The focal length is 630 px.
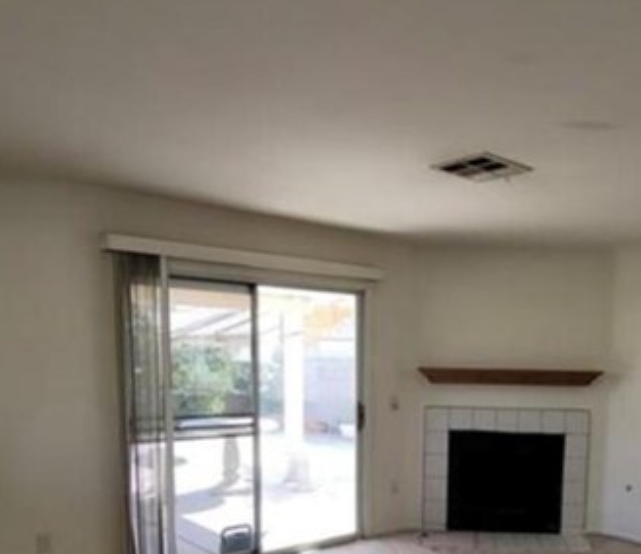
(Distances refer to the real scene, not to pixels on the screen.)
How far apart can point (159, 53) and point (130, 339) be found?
214cm

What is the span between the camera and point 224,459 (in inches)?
167

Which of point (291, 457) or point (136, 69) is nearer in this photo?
point (136, 69)

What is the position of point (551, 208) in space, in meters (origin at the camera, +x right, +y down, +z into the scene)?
(1.40, -0.40, 3.78)

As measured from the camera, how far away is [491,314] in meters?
5.20

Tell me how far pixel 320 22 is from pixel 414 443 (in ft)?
12.9

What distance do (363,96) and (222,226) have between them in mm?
2147

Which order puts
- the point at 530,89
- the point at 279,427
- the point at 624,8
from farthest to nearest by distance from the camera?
the point at 279,427 → the point at 530,89 → the point at 624,8

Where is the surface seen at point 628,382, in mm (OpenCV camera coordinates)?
(2506, 855, 4822)

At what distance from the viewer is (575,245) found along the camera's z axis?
5.08 metres

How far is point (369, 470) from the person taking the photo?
16.0 ft

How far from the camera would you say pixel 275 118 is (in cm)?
259

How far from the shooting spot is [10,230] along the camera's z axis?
365 cm

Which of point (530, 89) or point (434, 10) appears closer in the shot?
point (434, 10)

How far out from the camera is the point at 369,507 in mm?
4850

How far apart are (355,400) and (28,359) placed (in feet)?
7.64

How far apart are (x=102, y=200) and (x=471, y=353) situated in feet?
9.78

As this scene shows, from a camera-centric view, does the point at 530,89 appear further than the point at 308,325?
No

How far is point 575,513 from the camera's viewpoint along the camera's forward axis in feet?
15.8

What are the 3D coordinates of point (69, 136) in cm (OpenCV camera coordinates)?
(-104, -57, 298)

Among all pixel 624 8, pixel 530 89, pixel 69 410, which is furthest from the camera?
pixel 69 410

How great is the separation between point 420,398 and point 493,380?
623 mm

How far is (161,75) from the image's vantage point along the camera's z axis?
2.27m
